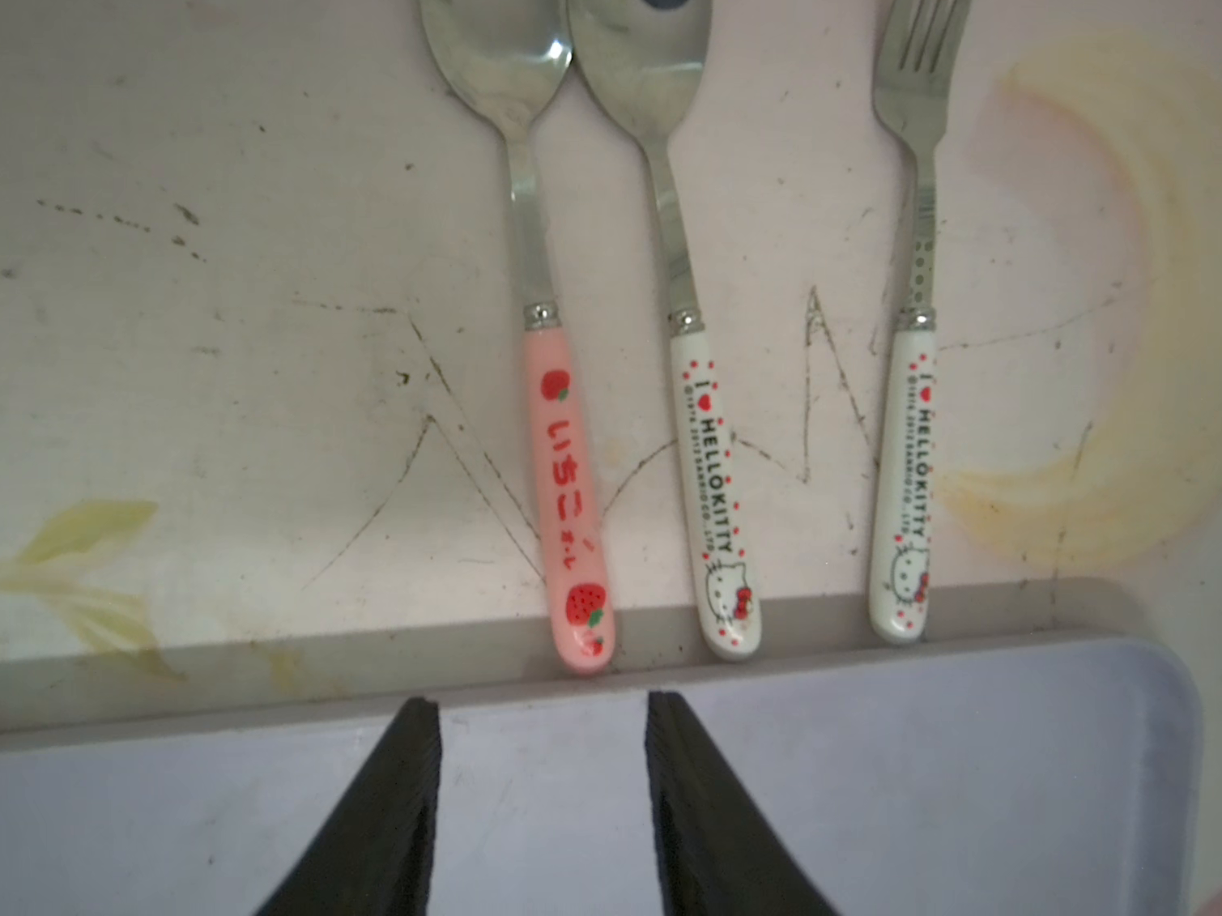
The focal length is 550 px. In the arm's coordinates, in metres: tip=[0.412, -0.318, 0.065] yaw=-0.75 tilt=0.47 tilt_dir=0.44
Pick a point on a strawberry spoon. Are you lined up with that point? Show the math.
Strawberry spoon: at (561, 482)
Spot straight below the gripper: (511, 618)
Gap right in the picture ≈ 0.011 m
Gap up in the picture ≈ 0.035 m
Picture right, in the arm's axes = (cos(yaw), sin(yaw)) = (cos(-0.75), sin(-0.75)) = (0.732, -0.682)
Picture up, in the arm's axes = (-sin(yaw), cos(yaw)) = (0.682, 0.732)
Move = gap right × picture right + gap up × picture up = 0.011 × (0.732, -0.682) + 0.035 × (0.682, 0.732) = (0.032, 0.018) m
Target = tip + move = (0.412, -0.318) + (0.032, 0.018) = (0.444, -0.300) m
Length of the move = √(0.032² + 0.018²) = 0.037 m
Lined up (within 0.02 m)? 0.037 ≥ 0.02, so no
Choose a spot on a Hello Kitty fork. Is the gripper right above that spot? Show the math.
Hello Kitty fork: at (911, 465)
Spot straight below the gripper: (511, 618)
Gap right in the picture ≈ 0.107 m
Gap up in the picture ≈ 0.037 m
Picture right, in the arm's axes = (cos(yaw), sin(yaw)) = (cos(-0.75), sin(-0.75)) = (0.732, -0.682)
Picture up, in the arm's axes = (-sin(yaw), cos(yaw)) = (0.682, 0.732)
Move = gap right × picture right + gap up × picture up = 0.107 × (0.732, -0.682) + 0.037 × (0.682, 0.732) = (0.104, -0.046) m
Target = tip + move = (0.412, -0.318) + (0.104, -0.046) = (0.516, -0.364) m
Length of the move = √(0.104² + (-0.046)²) = 0.114 m
Lined up (within 0.02 m)? 0.114 ≥ 0.02, so no
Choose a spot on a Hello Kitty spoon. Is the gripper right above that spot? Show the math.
Hello Kitty spoon: at (704, 482)
Spot straight below the gripper: (511, 618)
Gap right in the picture ≈ 0.048 m
Gap up in the picture ≈ 0.034 m
Picture right, in the arm's axes = (cos(yaw), sin(yaw)) = (cos(-0.75), sin(-0.75)) = (0.732, -0.682)
Picture up, in the arm's axes = (-sin(yaw), cos(yaw)) = (0.682, 0.732)
Move = gap right × picture right + gap up × picture up = 0.048 × (0.732, -0.682) + 0.034 × (0.682, 0.732) = (0.058, -0.008) m
Target = tip + move = (0.412, -0.318) + (0.058, -0.008) = (0.470, -0.326) m
Length of the move = √(0.058² + (-0.008)²) = 0.059 m
Lined up (within 0.02 m)? 0.059 ≥ 0.02, so no
